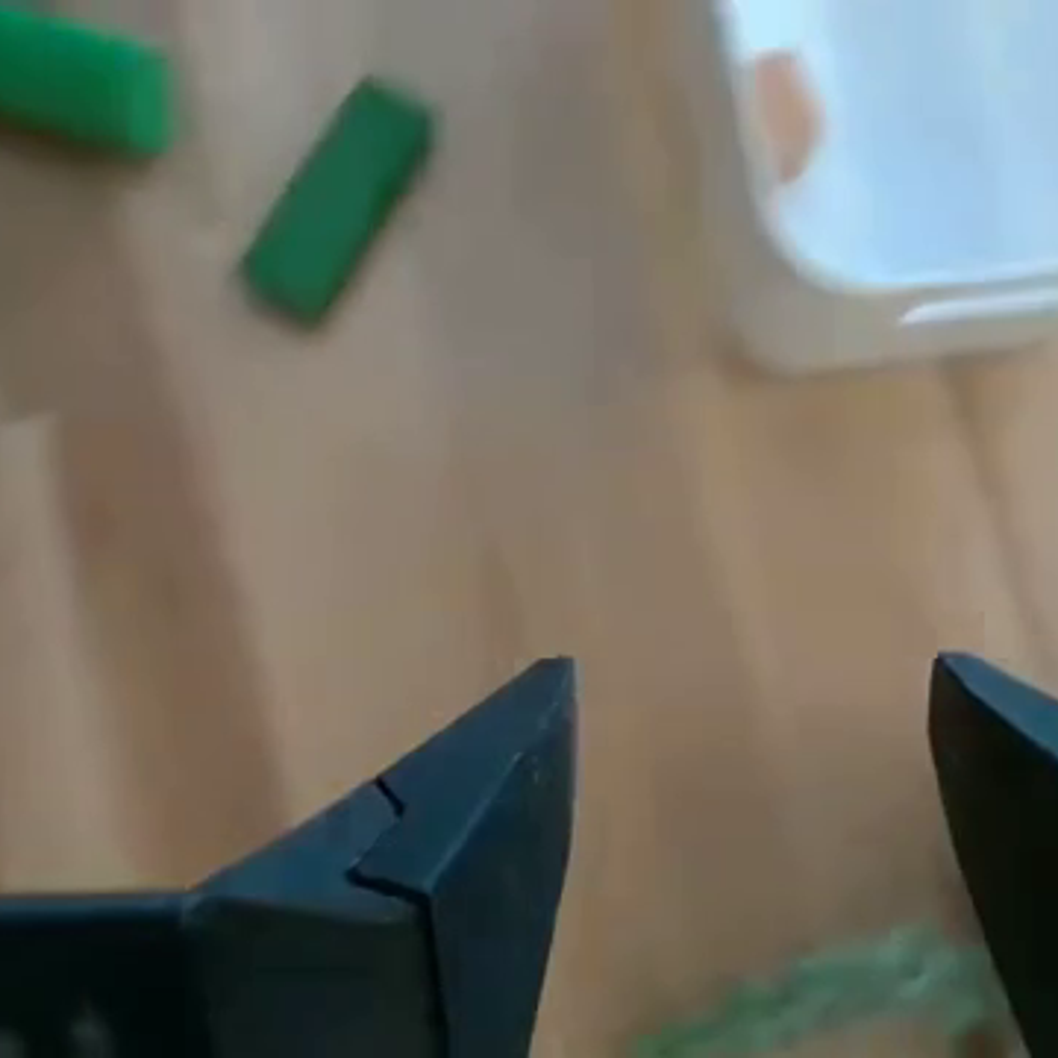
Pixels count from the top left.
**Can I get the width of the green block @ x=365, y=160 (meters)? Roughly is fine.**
0.03 m

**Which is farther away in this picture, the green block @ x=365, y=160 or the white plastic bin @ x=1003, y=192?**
The white plastic bin

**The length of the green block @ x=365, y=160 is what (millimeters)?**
75 mm

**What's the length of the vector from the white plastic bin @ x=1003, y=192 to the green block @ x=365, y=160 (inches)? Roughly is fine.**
8 in

